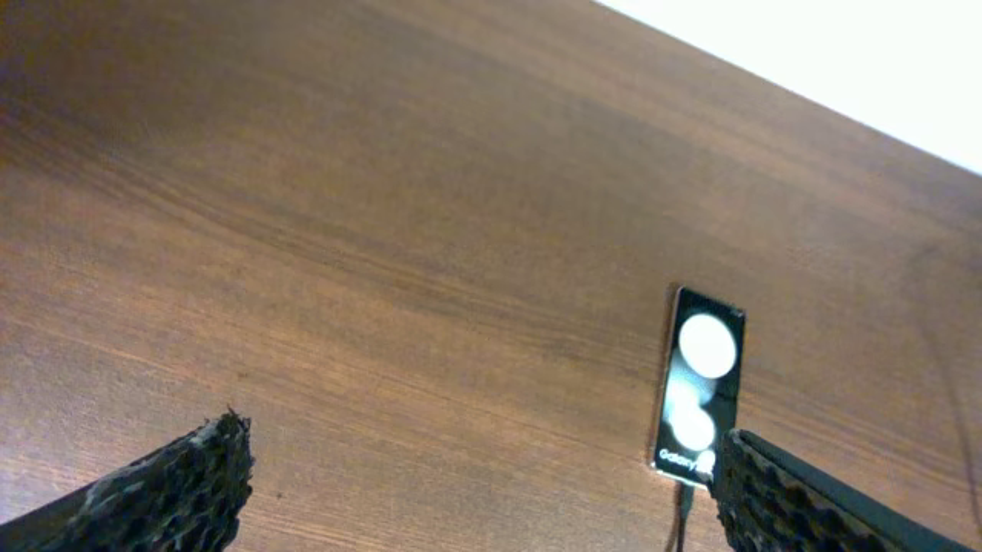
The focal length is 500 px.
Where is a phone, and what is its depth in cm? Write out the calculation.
Position in the image: (703, 353)
Edges: (686, 484), (712, 297)
Span in the image = sqrt((712 - 686)^2 + (484 - 297)^2) = 189 px
Real span: about 16.6 cm
Distance from the camera = focal length * real span / span in the image = 500 * 16.6 / 189 = 43.9 cm
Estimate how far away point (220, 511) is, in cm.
8.5
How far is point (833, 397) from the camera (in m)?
0.464
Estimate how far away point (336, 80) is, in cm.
44.8
